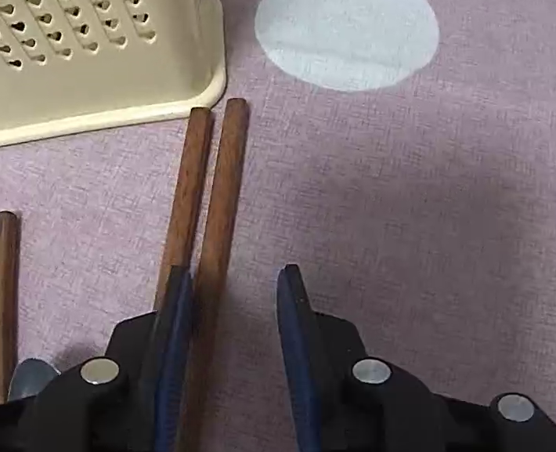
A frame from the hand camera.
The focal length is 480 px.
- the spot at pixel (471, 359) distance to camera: 0.120 metres
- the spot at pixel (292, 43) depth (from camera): 0.166 metres
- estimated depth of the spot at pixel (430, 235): 0.135 metres
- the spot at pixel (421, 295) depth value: 0.129 metres
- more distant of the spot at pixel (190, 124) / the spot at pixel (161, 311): the spot at pixel (190, 124)
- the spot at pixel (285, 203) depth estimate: 0.143 metres
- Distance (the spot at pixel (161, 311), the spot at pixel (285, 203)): 0.056 metres
